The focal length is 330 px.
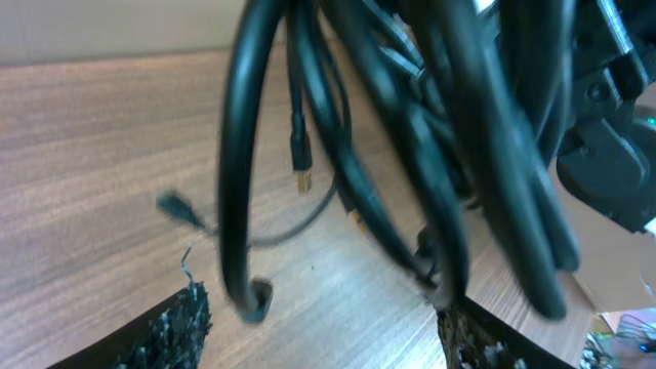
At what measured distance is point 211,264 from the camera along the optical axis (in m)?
0.366

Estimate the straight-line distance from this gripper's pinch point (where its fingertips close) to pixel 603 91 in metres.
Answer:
0.153

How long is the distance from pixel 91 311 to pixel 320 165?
0.325 metres

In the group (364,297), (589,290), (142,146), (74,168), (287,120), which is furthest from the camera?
(589,290)

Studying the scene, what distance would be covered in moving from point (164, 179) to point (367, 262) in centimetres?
28.7

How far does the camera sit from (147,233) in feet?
1.135

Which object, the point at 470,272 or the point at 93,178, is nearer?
the point at 93,178

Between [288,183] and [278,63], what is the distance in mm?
224

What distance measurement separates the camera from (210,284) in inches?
14.05

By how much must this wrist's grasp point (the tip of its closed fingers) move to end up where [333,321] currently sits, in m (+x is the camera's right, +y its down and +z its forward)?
(0.007, 0.135, 0.317)

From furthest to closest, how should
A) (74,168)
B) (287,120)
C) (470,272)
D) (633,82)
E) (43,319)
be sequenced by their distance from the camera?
(470,272)
(287,120)
(74,168)
(43,319)
(633,82)

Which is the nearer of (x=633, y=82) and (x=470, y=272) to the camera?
(x=633, y=82)

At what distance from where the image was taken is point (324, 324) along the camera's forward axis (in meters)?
0.404

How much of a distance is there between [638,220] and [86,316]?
0.425 meters

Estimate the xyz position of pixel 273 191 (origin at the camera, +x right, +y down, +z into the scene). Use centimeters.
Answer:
(-7.5, 0.8, 44.7)

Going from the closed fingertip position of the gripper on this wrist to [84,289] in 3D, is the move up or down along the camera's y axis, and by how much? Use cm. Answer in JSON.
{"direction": "down", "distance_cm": 6.1}

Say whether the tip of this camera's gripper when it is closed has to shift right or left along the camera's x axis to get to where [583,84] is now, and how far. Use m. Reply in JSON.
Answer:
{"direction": "right", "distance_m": 0.116}

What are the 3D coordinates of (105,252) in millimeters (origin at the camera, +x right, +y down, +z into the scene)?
(-217, 65, 320)

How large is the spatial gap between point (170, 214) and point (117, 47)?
220 mm

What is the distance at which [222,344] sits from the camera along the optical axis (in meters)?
0.339

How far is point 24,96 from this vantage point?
34.0 centimetres

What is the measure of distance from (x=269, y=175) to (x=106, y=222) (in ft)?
0.638

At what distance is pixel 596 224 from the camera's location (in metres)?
0.702

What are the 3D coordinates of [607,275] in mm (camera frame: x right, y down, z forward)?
(605, 195, 713)

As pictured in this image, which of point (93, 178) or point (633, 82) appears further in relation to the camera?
point (93, 178)

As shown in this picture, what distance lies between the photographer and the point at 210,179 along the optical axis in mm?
408

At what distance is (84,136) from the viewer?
1.163ft
